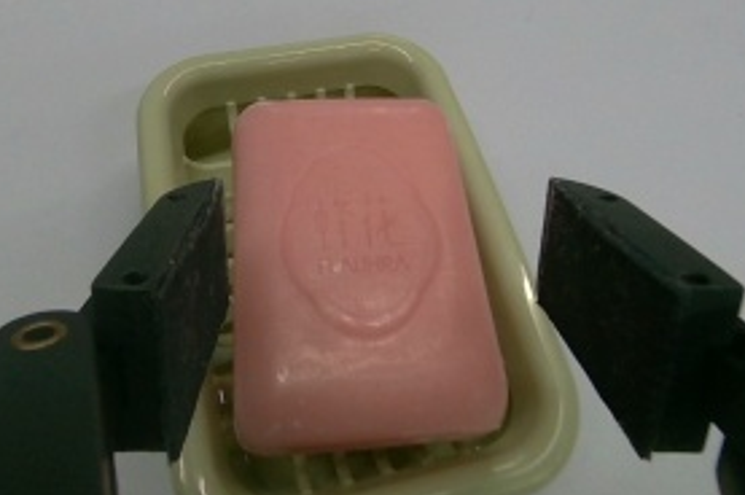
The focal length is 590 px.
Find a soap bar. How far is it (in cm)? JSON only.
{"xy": [367, 353], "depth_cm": 10.9}
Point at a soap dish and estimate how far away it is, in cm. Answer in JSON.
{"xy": [472, 474], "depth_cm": 11.3}
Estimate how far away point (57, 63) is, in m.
0.20
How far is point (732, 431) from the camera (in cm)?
6.5
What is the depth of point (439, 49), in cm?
20.9
